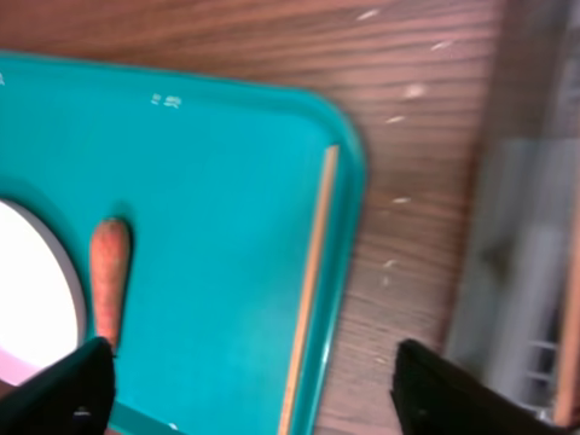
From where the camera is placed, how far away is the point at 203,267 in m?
0.283

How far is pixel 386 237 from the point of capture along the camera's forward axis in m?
0.242

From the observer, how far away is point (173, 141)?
0.268 m

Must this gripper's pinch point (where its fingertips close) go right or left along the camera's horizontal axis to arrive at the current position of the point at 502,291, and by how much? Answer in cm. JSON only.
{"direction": "right", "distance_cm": 9.7}

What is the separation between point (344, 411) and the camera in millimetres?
277

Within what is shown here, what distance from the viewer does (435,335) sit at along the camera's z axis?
24.6 centimetres

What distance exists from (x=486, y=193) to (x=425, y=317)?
0.084 metres

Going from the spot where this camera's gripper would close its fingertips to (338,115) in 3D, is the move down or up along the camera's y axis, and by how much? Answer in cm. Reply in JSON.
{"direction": "up", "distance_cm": 9.1}

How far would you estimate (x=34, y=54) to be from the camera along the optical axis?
0.289m

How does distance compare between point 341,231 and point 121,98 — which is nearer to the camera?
point 341,231

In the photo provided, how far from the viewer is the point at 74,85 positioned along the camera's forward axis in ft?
0.923

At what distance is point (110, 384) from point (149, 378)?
0.267 metres

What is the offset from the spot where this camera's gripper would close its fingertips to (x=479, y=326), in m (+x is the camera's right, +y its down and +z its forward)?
(0.096, 0.016, 0.094)

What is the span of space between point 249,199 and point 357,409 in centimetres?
16.1

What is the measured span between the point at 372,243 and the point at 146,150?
6.68 inches

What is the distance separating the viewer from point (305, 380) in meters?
0.278

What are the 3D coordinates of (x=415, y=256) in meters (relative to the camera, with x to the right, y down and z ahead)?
(0.073, 0.023, 0.240)

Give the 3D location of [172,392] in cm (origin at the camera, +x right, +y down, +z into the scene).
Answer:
(-9.9, 14.7, 32.2)

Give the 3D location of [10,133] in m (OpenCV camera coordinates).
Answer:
(-0.239, -0.072, 0.312)

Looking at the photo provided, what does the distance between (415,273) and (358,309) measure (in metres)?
0.043

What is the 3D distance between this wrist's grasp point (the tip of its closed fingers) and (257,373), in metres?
0.213

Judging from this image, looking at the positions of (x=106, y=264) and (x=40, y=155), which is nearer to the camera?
(x=106, y=264)

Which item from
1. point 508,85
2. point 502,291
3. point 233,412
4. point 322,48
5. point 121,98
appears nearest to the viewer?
point 502,291

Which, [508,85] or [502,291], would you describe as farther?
[508,85]

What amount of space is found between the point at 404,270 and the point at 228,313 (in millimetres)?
127

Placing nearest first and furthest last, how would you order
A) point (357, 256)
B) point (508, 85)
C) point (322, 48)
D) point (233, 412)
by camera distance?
point (508, 85), point (322, 48), point (357, 256), point (233, 412)

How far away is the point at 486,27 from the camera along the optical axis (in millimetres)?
204
